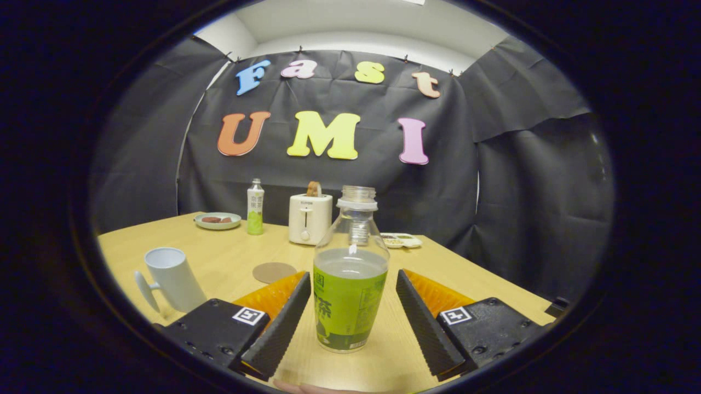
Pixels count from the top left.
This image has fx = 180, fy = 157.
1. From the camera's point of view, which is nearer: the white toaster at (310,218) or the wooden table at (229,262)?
The wooden table.
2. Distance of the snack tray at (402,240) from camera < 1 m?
Yes.
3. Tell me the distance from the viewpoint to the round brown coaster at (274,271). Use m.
0.306 m.
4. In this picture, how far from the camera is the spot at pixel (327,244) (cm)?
12.1 cm.
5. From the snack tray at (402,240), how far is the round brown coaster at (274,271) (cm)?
43.5 cm.
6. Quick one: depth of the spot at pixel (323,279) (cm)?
11.0 cm.
